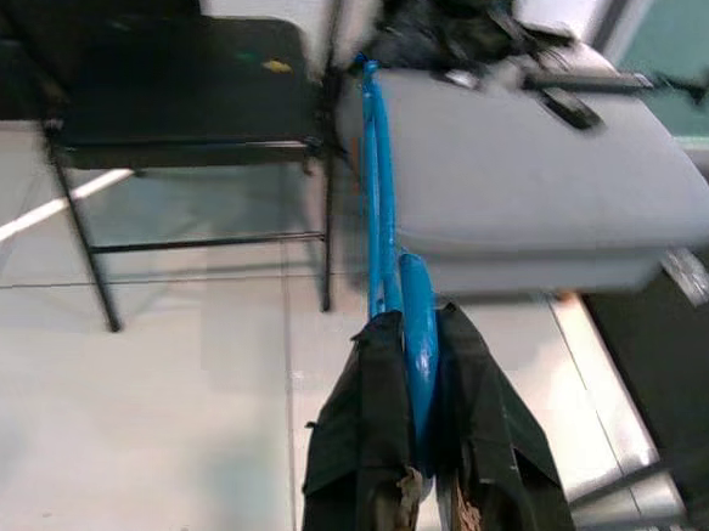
Q1. If I'm looking through this camera, how far away is the spot at pixel (x=84, y=345)? Answer in cm. Leave out the unit.
A1. 88.1

Q2. If I'm looking through this camera, how far away is the spot at pixel (x=415, y=283)? Answer in cm. Leave out the unit.
A2. 9.3

Q3. If I'm looking through this camera, how far away is the spot at pixel (x=11, y=294)? Answer in cm. Leave out the unit.
A3. 93.5

